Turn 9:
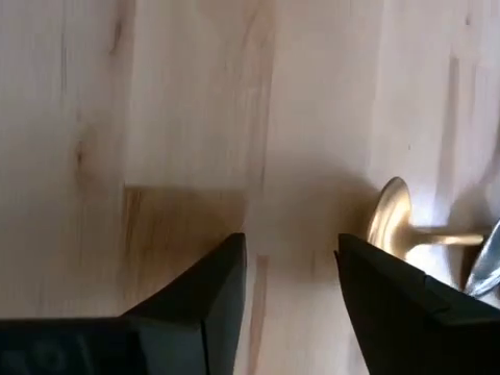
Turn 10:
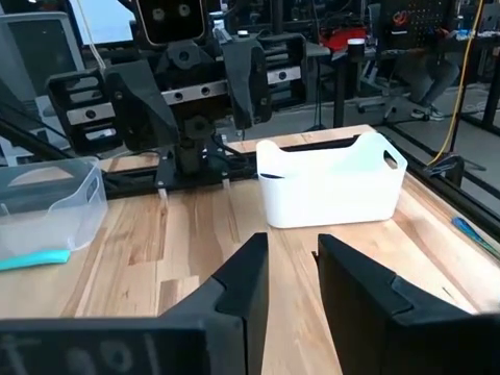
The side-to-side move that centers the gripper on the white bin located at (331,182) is 71 mm right.
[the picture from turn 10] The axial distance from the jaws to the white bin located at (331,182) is 304 mm.
